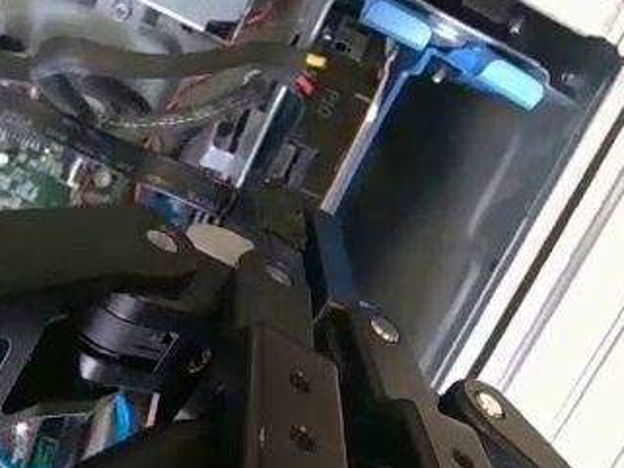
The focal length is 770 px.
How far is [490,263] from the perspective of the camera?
8.25 inches

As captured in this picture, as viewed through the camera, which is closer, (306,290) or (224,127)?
(306,290)

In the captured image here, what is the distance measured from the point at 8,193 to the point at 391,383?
0.244 metres

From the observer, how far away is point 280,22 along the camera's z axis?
0.226 meters

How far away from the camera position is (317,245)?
150 millimetres

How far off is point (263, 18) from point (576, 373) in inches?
10.34

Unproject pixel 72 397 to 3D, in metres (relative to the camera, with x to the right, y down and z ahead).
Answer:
(-0.035, 0.024, 0.109)

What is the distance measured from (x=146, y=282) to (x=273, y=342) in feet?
0.071

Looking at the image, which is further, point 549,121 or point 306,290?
point 549,121

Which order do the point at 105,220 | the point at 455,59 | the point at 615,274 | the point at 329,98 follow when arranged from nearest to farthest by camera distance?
the point at 105,220 → the point at 329,98 → the point at 455,59 → the point at 615,274

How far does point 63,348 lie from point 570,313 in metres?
0.332

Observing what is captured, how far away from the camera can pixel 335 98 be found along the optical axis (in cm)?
18.8

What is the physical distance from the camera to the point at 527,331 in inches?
15.39

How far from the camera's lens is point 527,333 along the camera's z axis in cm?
39.1

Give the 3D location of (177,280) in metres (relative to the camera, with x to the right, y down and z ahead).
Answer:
(-0.020, 0.007, 0.113)

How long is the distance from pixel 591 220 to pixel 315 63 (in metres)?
0.243

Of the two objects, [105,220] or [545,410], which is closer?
[105,220]

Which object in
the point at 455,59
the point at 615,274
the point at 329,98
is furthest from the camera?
the point at 615,274

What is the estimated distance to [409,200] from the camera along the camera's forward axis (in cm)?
28.1

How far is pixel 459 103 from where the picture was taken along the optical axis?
276 millimetres

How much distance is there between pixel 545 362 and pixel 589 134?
231mm

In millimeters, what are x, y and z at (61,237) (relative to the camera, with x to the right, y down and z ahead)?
(-34, 1, 102)

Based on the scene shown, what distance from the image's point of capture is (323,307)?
0.447 feet
